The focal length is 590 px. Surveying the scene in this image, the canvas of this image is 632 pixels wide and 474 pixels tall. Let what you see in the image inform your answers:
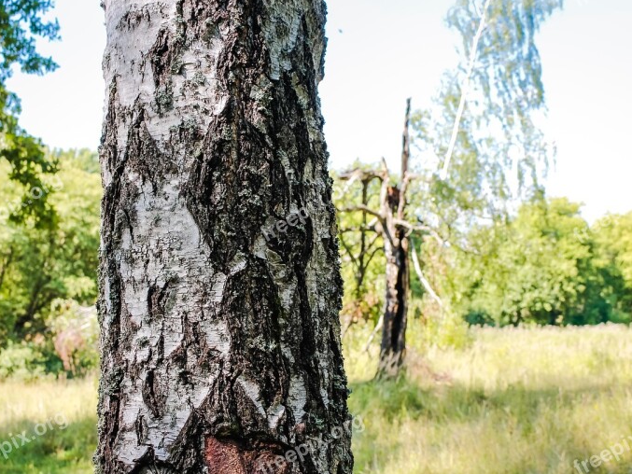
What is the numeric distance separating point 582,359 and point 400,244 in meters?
3.27

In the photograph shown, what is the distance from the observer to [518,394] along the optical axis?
642 centimetres

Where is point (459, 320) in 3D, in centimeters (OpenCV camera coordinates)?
(270, 157, 1092)

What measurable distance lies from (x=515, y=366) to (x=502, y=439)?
4.36 metres

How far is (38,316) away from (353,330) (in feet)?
49.4

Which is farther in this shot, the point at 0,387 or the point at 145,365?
the point at 0,387

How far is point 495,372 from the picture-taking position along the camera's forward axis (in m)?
8.24

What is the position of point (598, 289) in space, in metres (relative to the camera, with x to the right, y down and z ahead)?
(18.65, 3.48, 38.11)

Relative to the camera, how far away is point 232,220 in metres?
1.14

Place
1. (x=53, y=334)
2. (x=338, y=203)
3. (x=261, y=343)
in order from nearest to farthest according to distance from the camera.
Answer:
1. (x=261, y=343)
2. (x=338, y=203)
3. (x=53, y=334)

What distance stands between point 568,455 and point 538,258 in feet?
35.1

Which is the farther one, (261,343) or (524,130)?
(524,130)

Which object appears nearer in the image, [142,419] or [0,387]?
[142,419]

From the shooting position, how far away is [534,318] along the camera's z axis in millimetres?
38123

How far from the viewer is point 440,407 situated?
6474 mm

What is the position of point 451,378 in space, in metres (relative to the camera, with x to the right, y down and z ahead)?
(1.88, 1.97, 8.10)

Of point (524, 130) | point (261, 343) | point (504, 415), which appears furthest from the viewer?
point (524, 130)

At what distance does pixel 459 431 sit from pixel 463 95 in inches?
254

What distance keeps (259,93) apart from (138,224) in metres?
0.35

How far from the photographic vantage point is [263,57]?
47.0 inches

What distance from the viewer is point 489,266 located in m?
9.63

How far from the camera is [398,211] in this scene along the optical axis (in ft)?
28.6

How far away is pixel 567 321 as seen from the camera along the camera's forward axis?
38.2 metres
